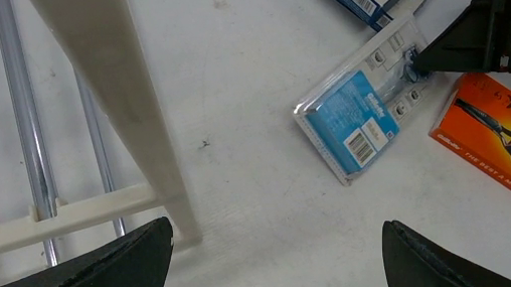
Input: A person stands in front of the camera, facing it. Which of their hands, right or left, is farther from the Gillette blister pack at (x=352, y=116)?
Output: right
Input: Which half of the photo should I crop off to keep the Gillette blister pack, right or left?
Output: left
